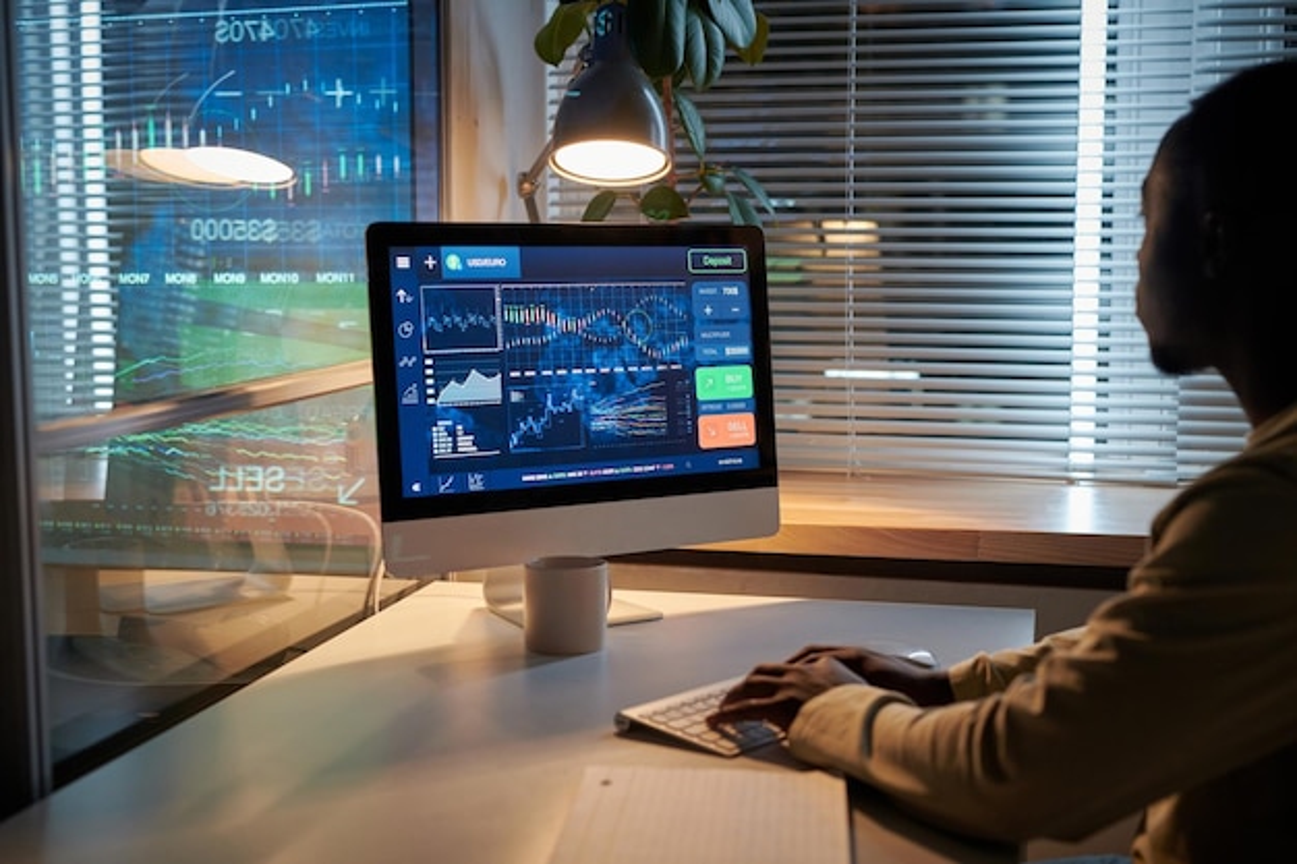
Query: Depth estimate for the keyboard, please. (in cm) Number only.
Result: 182
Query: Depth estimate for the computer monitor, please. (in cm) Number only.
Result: 206
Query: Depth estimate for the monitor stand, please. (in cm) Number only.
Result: 227
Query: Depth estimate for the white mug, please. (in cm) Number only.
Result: 207
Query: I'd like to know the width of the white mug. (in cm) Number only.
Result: 9
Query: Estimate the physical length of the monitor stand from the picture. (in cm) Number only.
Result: 20
